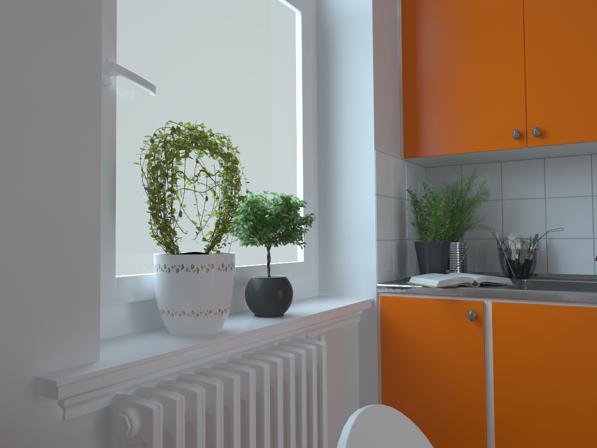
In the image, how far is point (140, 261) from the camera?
1.38 metres

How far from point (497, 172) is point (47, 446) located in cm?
222

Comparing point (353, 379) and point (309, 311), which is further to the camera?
point (353, 379)

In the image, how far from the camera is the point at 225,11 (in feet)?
5.64

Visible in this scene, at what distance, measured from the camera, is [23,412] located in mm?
924

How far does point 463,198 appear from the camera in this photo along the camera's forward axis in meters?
2.35

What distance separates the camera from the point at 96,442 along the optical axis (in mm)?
1050

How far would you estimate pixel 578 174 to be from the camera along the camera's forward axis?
231 centimetres

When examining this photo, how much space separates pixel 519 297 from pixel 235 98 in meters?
1.21

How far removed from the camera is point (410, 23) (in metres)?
2.38

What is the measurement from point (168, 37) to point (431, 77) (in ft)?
4.26

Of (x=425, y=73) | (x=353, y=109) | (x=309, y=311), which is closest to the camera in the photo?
(x=309, y=311)

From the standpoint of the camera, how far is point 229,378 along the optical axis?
123cm

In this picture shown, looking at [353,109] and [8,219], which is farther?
[353,109]

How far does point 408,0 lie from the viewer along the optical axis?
2386 mm

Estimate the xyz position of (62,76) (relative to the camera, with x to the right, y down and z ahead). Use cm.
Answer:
(-43, -28, 101)

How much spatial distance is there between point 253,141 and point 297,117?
34cm

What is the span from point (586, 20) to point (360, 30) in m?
0.87

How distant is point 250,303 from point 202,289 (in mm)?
363

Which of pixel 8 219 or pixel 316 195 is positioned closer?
pixel 8 219

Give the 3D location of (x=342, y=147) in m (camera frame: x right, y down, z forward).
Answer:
(0.25, -0.30, 2.20)

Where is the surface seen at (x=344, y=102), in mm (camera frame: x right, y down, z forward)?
(263, -493, 2201)

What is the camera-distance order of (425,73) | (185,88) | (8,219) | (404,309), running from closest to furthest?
(8,219)
(185,88)
(404,309)
(425,73)
